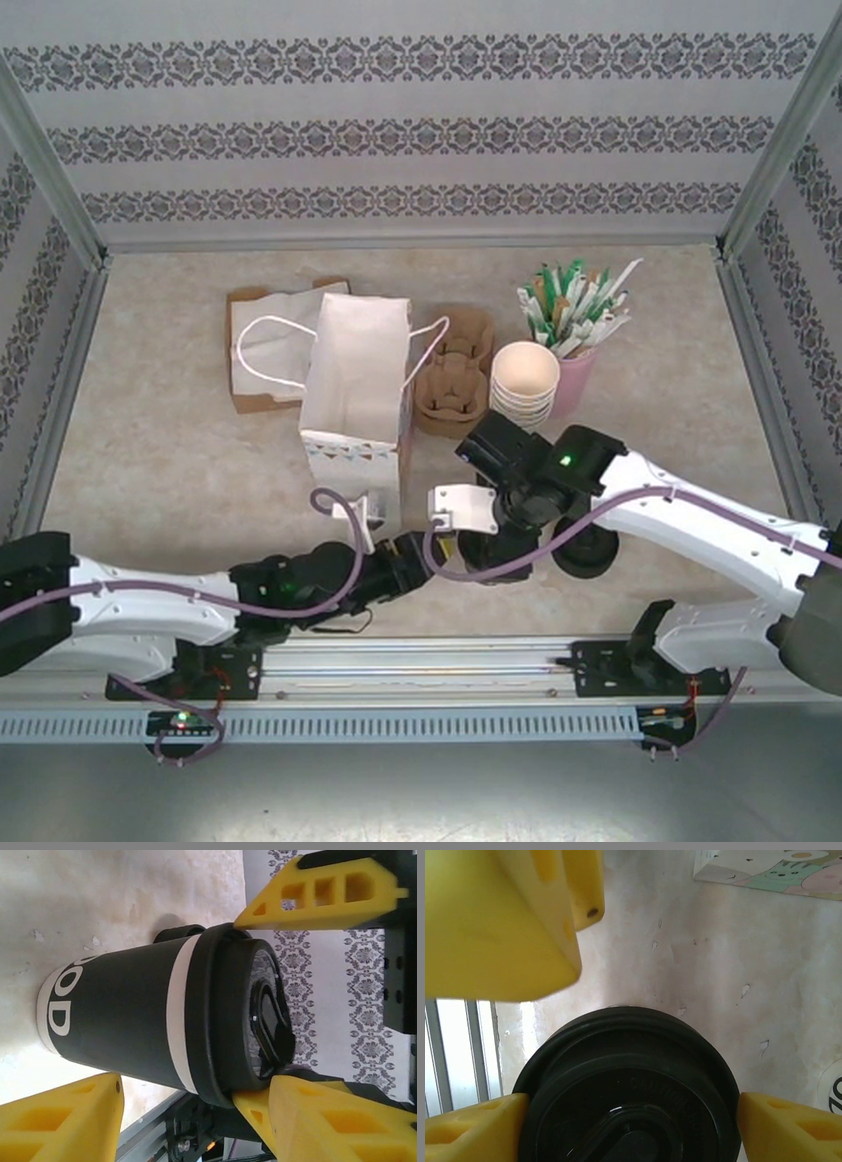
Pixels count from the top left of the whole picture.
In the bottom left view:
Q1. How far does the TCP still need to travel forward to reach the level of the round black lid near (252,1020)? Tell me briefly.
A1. 39 mm more.

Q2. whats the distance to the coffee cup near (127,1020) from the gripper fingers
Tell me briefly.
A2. 54 mm, roughly.

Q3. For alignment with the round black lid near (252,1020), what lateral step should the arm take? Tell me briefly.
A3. Something like 23 mm to the right.

